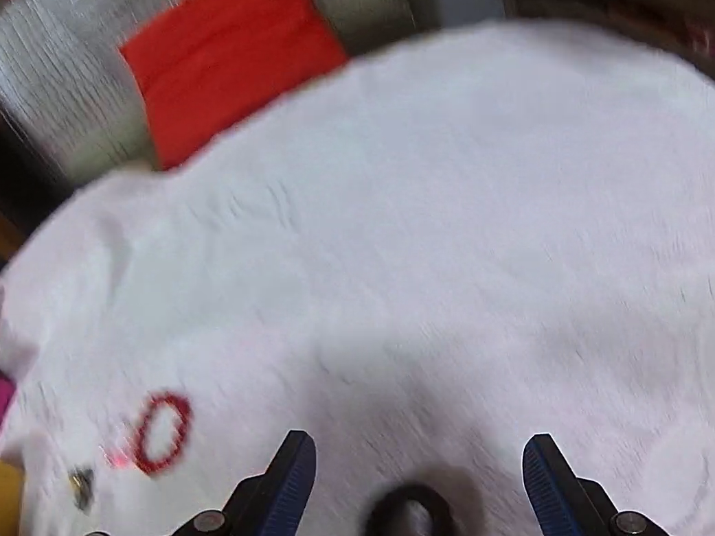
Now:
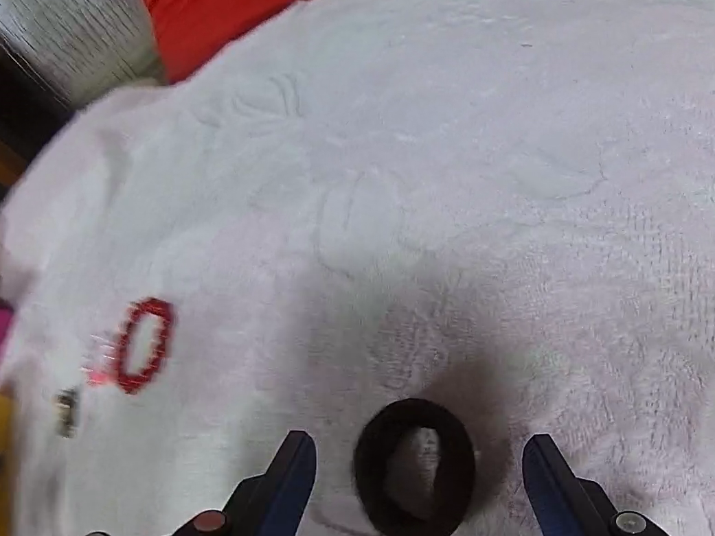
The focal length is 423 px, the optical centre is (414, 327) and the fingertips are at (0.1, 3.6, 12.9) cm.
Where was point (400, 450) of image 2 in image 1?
[394, 520]
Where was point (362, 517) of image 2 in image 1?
out of view
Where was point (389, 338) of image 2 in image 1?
[383, 432]
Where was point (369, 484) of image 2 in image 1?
out of view
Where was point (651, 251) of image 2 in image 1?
[596, 349]
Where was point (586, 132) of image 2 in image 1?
[545, 245]
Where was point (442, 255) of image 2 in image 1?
[424, 364]
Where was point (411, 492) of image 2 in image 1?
out of view
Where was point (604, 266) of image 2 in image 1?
[558, 366]
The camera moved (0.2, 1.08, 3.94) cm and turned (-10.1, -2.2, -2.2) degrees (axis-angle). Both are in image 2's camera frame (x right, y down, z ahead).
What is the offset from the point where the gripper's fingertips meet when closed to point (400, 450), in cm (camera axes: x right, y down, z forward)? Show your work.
Same point in image 1: (394, 520)
Lens distortion: too large to triangulate
Depth by eye ≈ 14.4 cm
Right of the camera = (x − centre x) × depth / focal length = (400 − 414) × 14.4 / 423 = -0.5 cm
Down from the camera = (y − centre y) × depth / focal length = (450 − 327) × 14.4 / 423 = 4.2 cm
Offset = (right, down, depth) − fingertips = (-0.5, 4.2, 14.4) − (0.1, 3.6, 12.9) = (-0.6, 0.6, 1.5) cm
Would the fingertips close on that exact spot? maybe
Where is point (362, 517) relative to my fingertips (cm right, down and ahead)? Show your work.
Same point in image 1: out of view, so can't triangulate
Depth by eye ≈ 13.9 cm
Right of the camera ≈ -1.9 cm
Down from the camera ≈ 6.8 cm
Offset = (right, down, depth) − fingertips = (-1.9, 6.8, 13.9) − (0.1, 3.6, 12.9) = (-2.0, 3.2, 1.0) cm
Would the fingertips close on that exact spot? no
